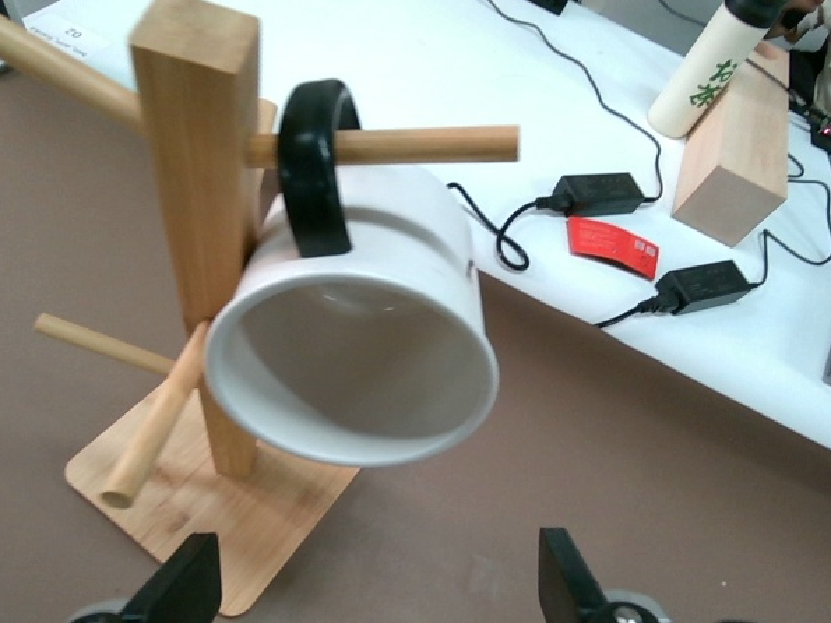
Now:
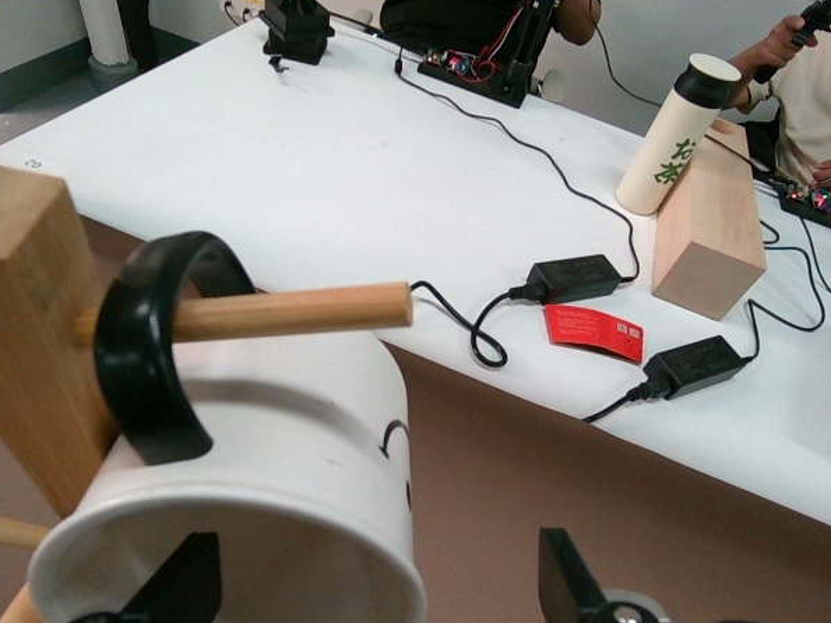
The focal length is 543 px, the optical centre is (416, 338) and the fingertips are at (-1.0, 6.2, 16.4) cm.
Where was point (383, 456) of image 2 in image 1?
[468, 281]
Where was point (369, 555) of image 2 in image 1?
[466, 343]
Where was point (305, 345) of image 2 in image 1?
[407, 188]
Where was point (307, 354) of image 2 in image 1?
[409, 194]
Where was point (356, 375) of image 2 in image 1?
[445, 216]
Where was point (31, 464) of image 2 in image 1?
[182, 268]
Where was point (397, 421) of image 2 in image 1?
[474, 261]
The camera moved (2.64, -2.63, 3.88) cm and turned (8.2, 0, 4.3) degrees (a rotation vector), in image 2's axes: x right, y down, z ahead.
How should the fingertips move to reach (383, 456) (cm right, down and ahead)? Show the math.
Match in image 1: (468, 281)
Lens distortion: small
Without the rotation = (468, 281) rotated by (-8.2, 0, -4.3) degrees = (466, 355)
Shift in y = 355 - 456 = -101 px
Pixels from centre = 355 - 338 = 17 px
Depth = (focal length · move down - pixels from centre · move ahead) / shift = (543 · (-2.63) - 17 · 3.88) / (-101) = (-1428.09 - 65.96) / (-101) = -1494.05 / (-101) = 14.8 cm
Right of the camera = (x - centre x) · depth / focal length = (383 - 416) · 14.8 / 543 = -0.9 cm
Down from the camera = (y - centre y) · depth / focal length = (456 - 338) · 14.8 / 543 = 3.2 cm
From the fingertips = (right, down, depth) - fingertips = (-0.9, 3.2, 14.8) - (-1.0, 6.2, 16.4) = (0.1, -3.0, -1.6) cm
Is that point where the fingertips would close? no
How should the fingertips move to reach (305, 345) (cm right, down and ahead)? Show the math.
Match in image 1: (407, 188)
Lens distortion: small
Without the rotation = (407, 188) rotated by (-8.2, 0, -4.3) degrees = (399, 270)
Shift in x = 399 - 305 = 94 px
Pixels from centre = 399 - 416 = -17 px
Depth = (focal length · move right - pixels from centre · move ahead) / shift = (543 · 2.64 - (-17) · 3.88) / 94 = (1433.52 - (-65.96)) / 94 = 1499.48 / 94 = 16.0 cm
Right of the camera = (x - centre x) · depth / focal length = (305 - 416) · 16.0 / 543 = -3.3 cm
Down from the camera = (y - centre y) · depth / focal length = (345 - 338) · 16.0 / 543 = 0.2 cm
From the fingertips = (right, down, depth) - fingertips = (-3.3, 0.2, 16.0) - (-1.0, 6.2, 16.4) = (-2.3, -6.0, -0.4) cm
Is that point where the fingertips would close? no
